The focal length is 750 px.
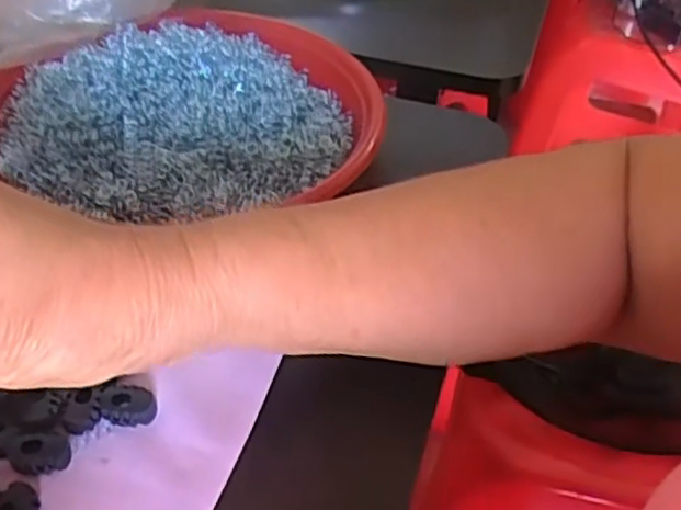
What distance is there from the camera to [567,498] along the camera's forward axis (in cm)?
63.3

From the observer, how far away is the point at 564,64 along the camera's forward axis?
4.650ft

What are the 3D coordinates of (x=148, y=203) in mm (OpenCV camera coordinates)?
(-98, -26, 379)

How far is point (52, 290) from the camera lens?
0.20 m

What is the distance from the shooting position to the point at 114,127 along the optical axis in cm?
38.6

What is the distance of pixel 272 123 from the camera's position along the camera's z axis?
413 millimetres

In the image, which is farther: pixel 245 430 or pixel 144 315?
pixel 245 430

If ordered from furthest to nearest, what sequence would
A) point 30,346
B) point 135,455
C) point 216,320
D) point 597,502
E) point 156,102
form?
1. point 597,502
2. point 156,102
3. point 135,455
4. point 216,320
5. point 30,346

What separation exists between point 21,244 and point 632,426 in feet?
1.92

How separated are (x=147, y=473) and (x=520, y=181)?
0.627 feet

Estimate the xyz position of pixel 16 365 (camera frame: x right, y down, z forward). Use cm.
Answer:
(-8.8, 3.0, 20.1)

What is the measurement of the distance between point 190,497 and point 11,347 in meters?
0.11

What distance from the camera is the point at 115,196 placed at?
37.5 cm

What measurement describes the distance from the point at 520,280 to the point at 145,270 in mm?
150

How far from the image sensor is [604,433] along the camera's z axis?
2.141 feet

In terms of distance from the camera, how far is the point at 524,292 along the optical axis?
0.30 metres

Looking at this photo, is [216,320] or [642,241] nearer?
[216,320]

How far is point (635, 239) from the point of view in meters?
0.31

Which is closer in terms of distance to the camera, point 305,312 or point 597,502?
point 305,312

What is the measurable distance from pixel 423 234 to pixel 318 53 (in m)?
0.25

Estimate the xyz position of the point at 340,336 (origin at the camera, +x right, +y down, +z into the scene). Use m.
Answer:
(0.000, 0.029, 0.271)

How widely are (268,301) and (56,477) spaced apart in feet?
0.37

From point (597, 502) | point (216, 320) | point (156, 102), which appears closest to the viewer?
point (216, 320)
